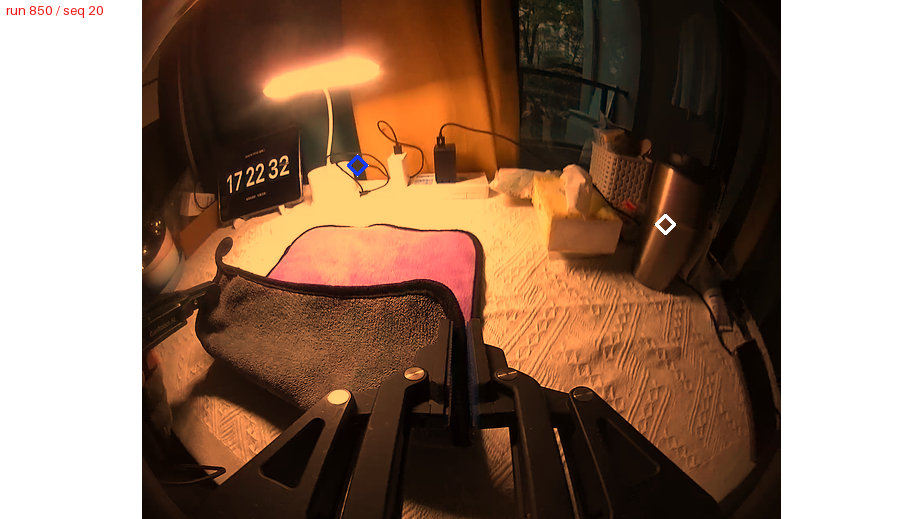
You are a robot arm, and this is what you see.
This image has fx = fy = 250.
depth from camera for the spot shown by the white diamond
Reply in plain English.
Approximately 20.2 cm.
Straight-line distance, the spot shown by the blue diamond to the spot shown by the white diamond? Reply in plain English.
Around 57.6 cm, point to point.
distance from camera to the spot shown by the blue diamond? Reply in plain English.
I'd estimate 49.6 cm.
